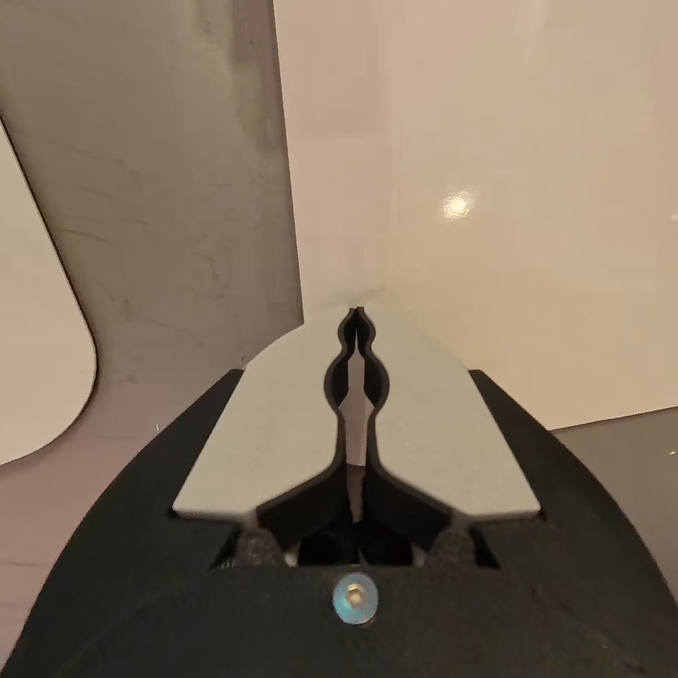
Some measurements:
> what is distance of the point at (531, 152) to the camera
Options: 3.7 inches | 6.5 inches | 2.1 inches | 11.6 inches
6.5 inches
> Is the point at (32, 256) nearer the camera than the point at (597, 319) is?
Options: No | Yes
Yes
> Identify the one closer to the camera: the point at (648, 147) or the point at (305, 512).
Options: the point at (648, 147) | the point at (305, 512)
the point at (305, 512)
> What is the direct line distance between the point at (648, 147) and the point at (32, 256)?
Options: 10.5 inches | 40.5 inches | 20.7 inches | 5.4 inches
10.5 inches
